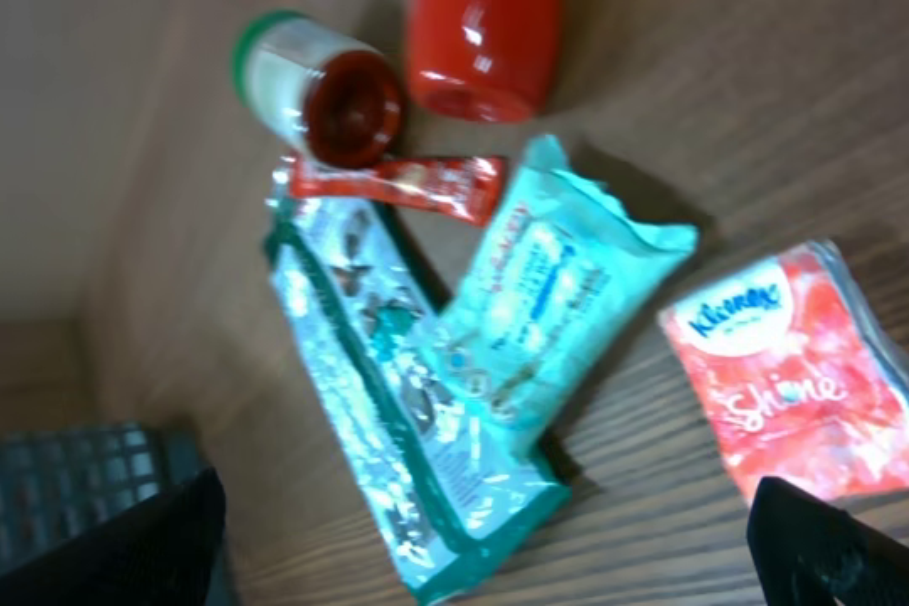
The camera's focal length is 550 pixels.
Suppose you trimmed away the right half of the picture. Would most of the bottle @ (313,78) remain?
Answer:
yes
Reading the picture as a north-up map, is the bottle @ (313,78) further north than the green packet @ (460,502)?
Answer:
yes
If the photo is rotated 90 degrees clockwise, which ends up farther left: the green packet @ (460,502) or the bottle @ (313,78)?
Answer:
the green packet
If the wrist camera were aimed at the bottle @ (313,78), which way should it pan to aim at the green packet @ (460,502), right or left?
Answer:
right
